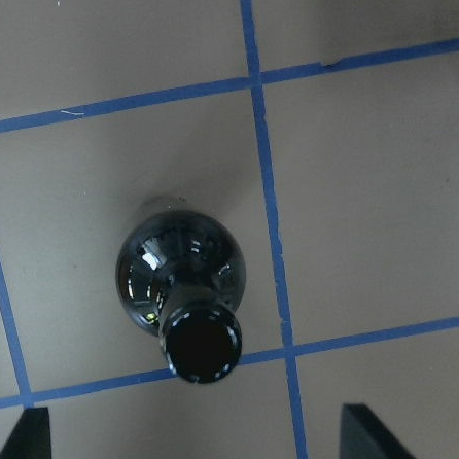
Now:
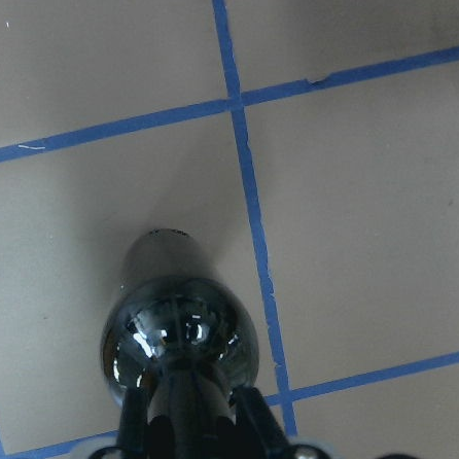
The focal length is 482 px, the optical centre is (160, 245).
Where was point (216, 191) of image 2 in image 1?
[234, 160]
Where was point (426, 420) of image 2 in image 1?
[418, 383]
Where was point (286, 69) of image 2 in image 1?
[301, 52]
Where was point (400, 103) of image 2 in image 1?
[403, 87]
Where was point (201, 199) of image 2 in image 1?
[220, 166]
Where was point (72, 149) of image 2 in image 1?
[107, 116]
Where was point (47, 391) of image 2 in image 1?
[72, 335]
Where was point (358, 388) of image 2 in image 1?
[355, 349]
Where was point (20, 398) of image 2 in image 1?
[47, 340]
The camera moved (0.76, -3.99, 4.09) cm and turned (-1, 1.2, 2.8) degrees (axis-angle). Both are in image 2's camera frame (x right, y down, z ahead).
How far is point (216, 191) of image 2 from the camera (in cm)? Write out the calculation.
Same point in image 1: (234, 160)
Lens distortion: small
Without the rotation = (234, 160) rotated by (1, -1.2, -2.8) degrees = (219, 148)
Parallax in y = 148 - 191 = -43 px
Pixels from centre = 148 - 245 = -97 px
Depth = (focal length * move down - pixels from centre * move ahead) / parallax = (482 * (-3.99) - (-97) * 4.09) / (-43) = (-1923.18 - (-396.73)) / (-43) = -1526.45 / (-43) = 35.5 cm
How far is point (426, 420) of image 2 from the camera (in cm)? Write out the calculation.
Same point in image 1: (418, 383)
Lens distortion: small
Without the rotation = (418, 383) rotated by (1, -1.2, -2.8) degrees = (410, 360)
Parallax in y = 360 - 420 = -60 px
Pixels from centre = 360 - 245 = 115 px
Depth = (focal length * move down - pixels from centre * move ahead) / parallax = (482 * (-3.99) - 115 * 4.09) / (-60) = (-1923.18 - 470.35) / (-60) = -2393.53 / (-60) = 39.9 cm
